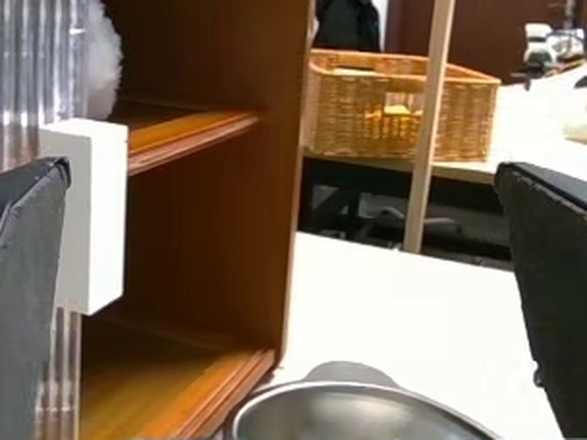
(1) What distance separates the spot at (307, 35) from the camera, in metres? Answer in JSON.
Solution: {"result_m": 0.452}
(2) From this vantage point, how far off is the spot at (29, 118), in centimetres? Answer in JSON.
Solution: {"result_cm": 24.7}
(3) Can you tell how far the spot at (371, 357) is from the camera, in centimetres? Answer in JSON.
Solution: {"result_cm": 52.7}
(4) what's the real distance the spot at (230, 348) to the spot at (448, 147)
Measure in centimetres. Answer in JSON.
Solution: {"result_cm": 64.1}
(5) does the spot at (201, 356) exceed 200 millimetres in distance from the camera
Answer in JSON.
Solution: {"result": true}
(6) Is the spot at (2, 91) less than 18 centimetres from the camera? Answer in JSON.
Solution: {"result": false}
